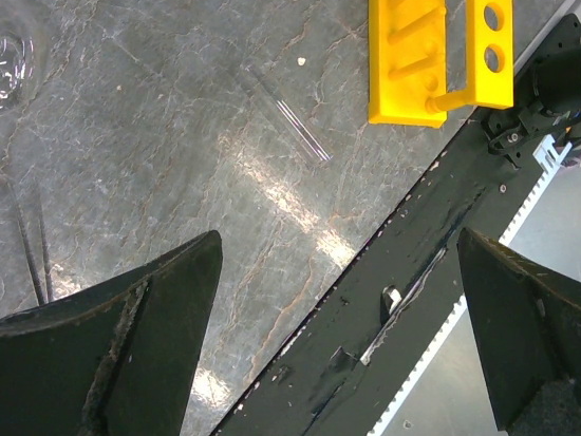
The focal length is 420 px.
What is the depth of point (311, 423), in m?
0.336
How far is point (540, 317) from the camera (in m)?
0.087
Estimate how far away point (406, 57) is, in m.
0.366
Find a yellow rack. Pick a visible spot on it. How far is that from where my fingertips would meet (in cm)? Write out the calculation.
Where the fingertips would meet: pixel (339, 240), depth ≈ 14.9 cm
Yellow rack: pixel (407, 4), depth ≈ 36.6 cm
Forward = object depth - fingertip depth = 36.6 - 14.9 = 21.7 cm
Right of the fingertips ≈ 5.8 cm
Down from the fingertips ≈ -18.1 cm
Straight-line distance = √(forward² + right² + down²) = √(21.7² + 5.8² + (-18.1)²) = 28.8 cm
